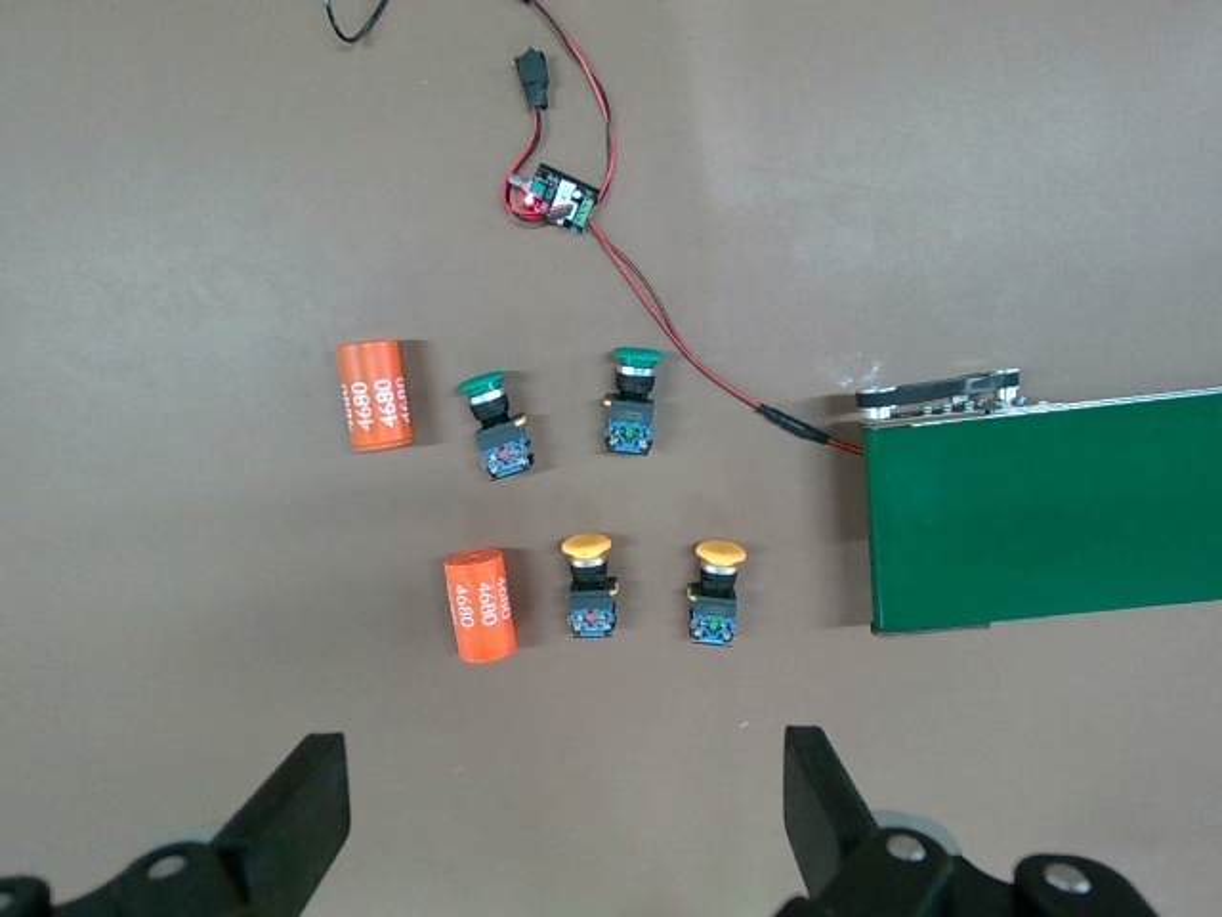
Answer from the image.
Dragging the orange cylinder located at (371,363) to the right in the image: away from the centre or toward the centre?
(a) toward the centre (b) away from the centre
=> (a)
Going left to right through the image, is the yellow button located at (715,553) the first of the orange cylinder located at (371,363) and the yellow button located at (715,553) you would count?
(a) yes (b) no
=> (b)
